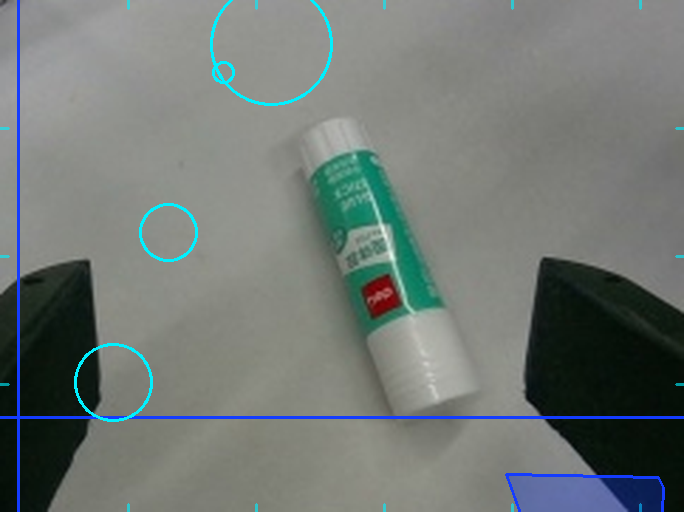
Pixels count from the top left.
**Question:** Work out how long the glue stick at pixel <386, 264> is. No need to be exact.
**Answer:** Around 0.10 m

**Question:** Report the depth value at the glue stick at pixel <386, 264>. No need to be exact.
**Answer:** Around 0.18 m

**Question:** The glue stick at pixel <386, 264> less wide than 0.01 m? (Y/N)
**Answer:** N

